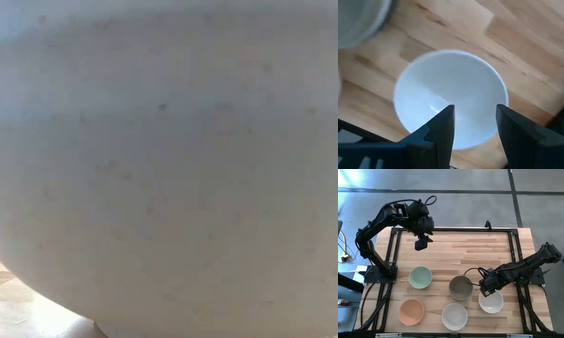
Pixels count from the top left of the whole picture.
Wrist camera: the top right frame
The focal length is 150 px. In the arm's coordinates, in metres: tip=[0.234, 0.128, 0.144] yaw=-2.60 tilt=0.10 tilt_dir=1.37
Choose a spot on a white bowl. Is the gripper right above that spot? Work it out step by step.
White bowl: pixel (450, 93)
Spot straight below the gripper: (476, 63)
Offset right in the image ≈ -0.041 m
Offset up in the image ≈ -0.060 m
Image right, in the arm's axes = (cos(yaw), sin(yaw)) = (cos(-2.60), sin(-2.60)) = (-0.857, -0.516)
Image up, in the arm's axes = (-sin(yaw), cos(yaw)) = (0.516, -0.857)
Move = offset right × image right + offset up × image up = -0.041 × (-0.857, -0.516) + (-0.060) × (0.516, -0.857) = (0.004, 0.073) m
New position = tip + move = (0.234, 0.128) + (0.004, 0.073) = (0.238, 0.201) m
Length of the move = √(0.004² + 0.073²) = 0.073 m
Lined up (within 0.02 m)? 0.073 ≥ 0.02, so no
